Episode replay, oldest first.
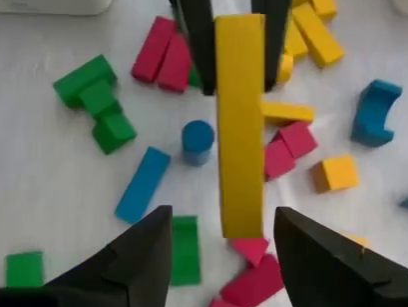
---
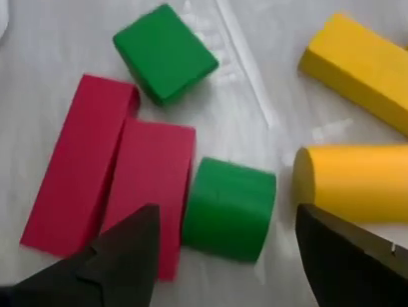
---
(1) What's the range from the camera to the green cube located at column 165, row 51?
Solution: 13.5 centimeters or so.
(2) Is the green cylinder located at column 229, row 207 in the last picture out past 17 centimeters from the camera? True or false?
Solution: False
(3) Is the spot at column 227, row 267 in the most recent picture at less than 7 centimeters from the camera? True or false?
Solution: False
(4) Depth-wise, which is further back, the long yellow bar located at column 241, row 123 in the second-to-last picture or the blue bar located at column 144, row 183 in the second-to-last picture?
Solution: The blue bar is further away.
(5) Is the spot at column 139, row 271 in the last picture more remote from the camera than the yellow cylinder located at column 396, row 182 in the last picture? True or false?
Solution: False
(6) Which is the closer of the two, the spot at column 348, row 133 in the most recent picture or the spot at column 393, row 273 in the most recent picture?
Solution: That's the spot at column 393, row 273 in the most recent picture.
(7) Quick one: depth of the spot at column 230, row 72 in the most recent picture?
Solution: It's 15.5 centimeters away.
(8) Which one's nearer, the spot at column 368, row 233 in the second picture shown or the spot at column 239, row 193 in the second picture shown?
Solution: The spot at column 368, row 233 in the second picture shown is the nearer one.
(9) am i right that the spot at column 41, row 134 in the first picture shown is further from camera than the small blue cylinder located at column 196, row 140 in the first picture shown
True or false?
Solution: True
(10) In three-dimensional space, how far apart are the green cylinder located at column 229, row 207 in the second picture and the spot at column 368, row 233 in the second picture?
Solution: Straight line: 4.8 centimeters.
